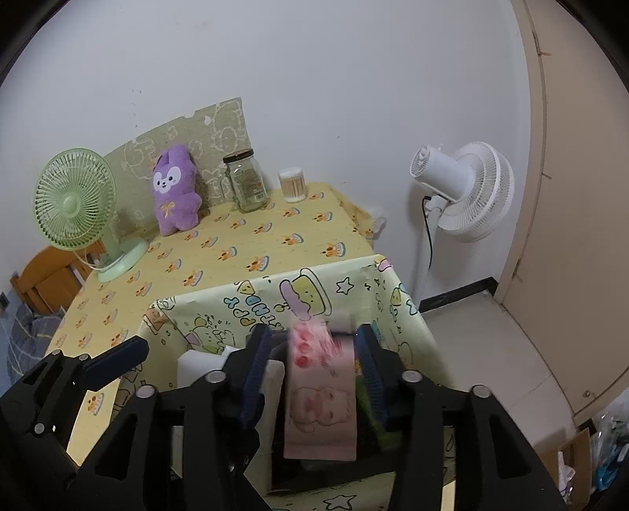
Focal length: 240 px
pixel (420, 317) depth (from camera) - 12.3 centimetres
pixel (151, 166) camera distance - 49.2 centimetres
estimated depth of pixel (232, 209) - 57.6 centimetres
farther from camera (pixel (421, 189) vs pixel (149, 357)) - Pixel (421, 189)
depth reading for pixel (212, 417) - 5.9 centimetres
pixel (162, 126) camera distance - 46.1 centimetres
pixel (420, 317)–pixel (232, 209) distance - 55.3 centimetres
